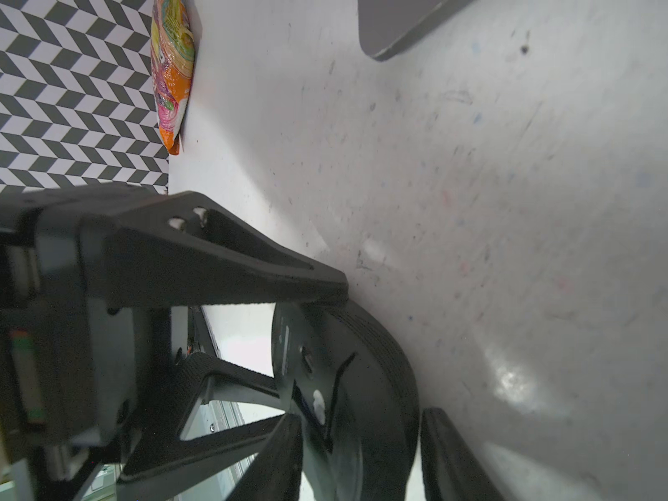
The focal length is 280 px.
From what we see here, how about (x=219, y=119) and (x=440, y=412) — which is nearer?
(x=440, y=412)

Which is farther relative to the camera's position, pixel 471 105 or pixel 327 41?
pixel 327 41

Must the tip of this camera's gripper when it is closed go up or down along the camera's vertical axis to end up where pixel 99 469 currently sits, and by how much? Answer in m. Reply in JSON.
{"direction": "down", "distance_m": 0.022}

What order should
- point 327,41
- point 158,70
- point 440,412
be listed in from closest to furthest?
point 440,412 → point 327,41 → point 158,70

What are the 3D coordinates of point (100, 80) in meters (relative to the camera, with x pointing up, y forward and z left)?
(0.236, 0.417, 0.350)

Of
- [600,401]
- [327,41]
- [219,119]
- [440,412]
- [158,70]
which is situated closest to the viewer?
[600,401]

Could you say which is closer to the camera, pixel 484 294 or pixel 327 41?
pixel 484 294

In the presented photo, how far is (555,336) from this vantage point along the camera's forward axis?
0.07 m

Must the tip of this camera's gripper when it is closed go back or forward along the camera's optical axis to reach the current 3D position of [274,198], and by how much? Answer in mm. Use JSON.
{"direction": "forward", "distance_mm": 72}

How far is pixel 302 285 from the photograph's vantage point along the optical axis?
0.316ft

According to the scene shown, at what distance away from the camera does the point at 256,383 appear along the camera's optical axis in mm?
140

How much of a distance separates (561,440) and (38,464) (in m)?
0.15

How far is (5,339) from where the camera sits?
73 millimetres

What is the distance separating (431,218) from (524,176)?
1.02 inches

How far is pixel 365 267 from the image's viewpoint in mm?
111

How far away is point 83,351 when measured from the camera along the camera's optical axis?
78 millimetres

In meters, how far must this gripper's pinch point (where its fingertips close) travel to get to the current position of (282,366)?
0.04

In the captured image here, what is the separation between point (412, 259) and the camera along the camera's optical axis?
95 mm

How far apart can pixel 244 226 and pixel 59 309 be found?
0.06 m

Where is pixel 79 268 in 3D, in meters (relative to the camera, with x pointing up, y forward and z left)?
(-0.004, 0.071, 0.066)

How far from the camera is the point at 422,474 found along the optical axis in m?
0.09

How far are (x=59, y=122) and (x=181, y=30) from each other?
30.5cm

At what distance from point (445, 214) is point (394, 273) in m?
0.03

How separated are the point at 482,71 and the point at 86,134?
57.6 cm

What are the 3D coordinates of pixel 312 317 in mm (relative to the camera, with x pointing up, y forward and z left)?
(-23, 104, 8)

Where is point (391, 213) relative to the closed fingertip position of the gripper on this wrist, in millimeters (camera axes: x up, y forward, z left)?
(65, 7, -17)

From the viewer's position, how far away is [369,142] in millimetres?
107
